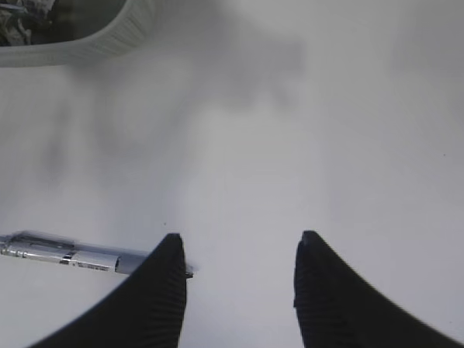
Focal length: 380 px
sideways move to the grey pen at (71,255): left: 119mm
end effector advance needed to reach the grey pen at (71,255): 129mm
